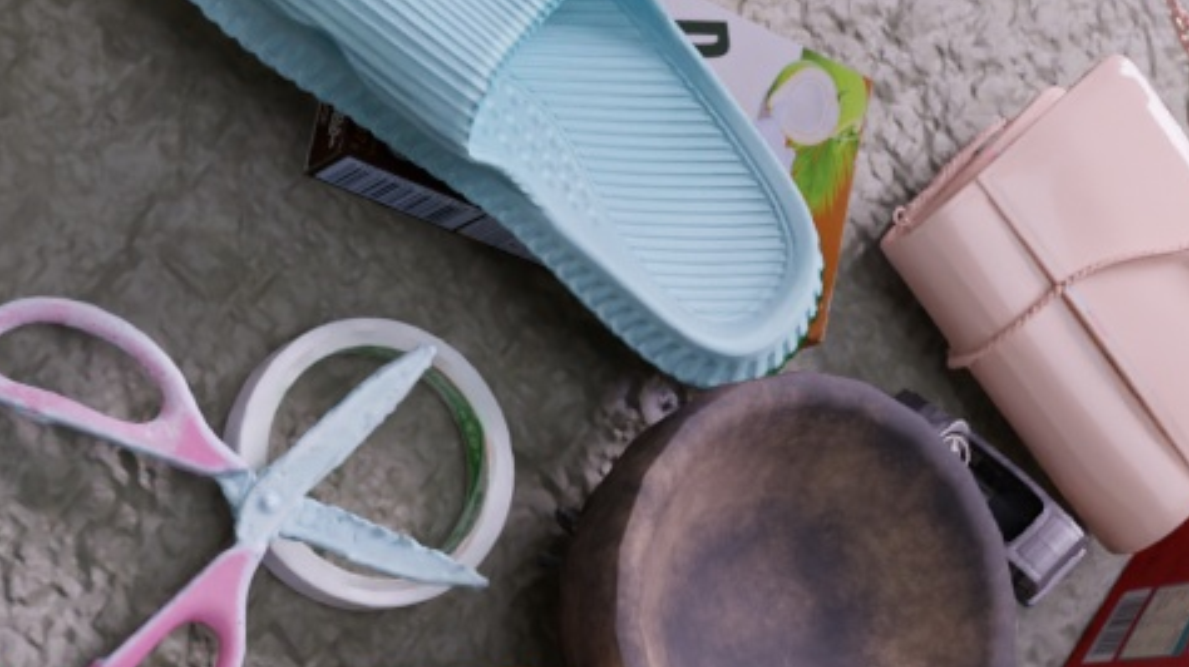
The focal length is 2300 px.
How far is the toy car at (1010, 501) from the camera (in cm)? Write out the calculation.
Edge pixels: (905, 390), (1033, 605)
Physical size ≈ 9.1 cm
Apparent size = √((1033 - 905)² + (605 - 390)²) = 250 px
Distance from the camera = focal length × physical size / apparent size = 2300 × 9.1 / 250 = 83.7 cm
